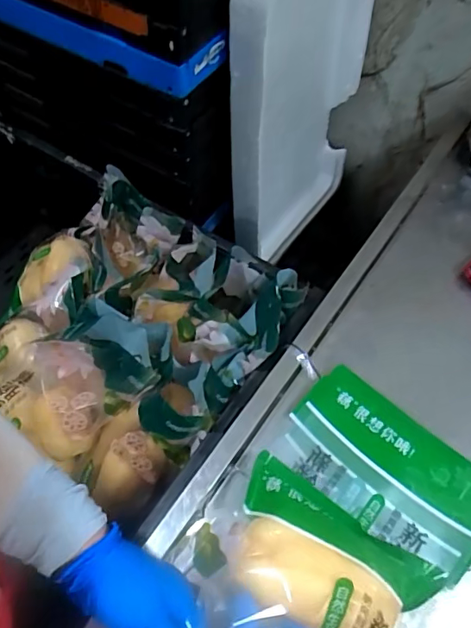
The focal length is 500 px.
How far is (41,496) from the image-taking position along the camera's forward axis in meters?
0.344

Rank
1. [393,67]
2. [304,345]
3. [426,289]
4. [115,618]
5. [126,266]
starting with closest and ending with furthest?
[115,618]
[304,345]
[426,289]
[126,266]
[393,67]

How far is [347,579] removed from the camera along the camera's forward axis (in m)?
0.388

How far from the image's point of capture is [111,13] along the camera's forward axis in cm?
53.5

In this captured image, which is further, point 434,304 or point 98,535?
point 434,304

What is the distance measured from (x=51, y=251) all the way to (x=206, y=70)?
0.378 metres

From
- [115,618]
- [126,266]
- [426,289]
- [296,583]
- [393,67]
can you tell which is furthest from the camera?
[393,67]

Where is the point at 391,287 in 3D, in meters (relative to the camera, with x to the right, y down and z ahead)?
(0.187, -0.031, 0.621)

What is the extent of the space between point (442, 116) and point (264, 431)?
25.34 inches

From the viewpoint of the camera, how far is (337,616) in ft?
1.208

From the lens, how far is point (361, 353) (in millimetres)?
581

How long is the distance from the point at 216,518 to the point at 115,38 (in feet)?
1.719

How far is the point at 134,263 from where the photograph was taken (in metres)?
0.726

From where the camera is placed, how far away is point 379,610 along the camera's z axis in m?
0.385

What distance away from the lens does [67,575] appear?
34.0 cm

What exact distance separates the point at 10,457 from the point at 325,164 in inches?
32.77

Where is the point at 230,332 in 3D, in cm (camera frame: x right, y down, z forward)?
(-0.7, 2.2, 57.3)

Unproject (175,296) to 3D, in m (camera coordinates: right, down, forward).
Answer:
(-0.072, -0.020, 0.590)

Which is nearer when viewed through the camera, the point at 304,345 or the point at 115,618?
the point at 115,618

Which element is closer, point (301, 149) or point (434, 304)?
point (434, 304)

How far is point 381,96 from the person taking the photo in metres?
0.891

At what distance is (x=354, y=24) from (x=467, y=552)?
2.387ft

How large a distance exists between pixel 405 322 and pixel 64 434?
417 mm
